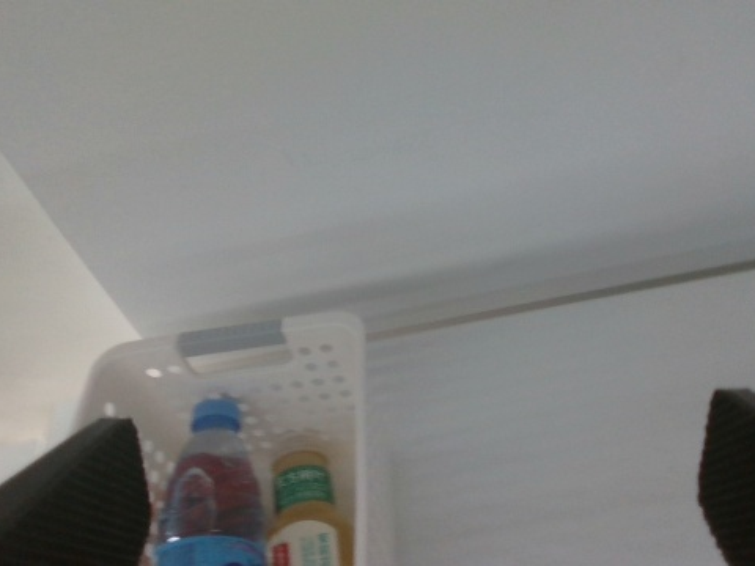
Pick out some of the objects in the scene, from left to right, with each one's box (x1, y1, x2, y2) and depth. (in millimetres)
1. white plastic basket: [77, 313, 393, 566], 486 mm
2. bottle with green cap: [267, 434, 354, 566], 450 mm

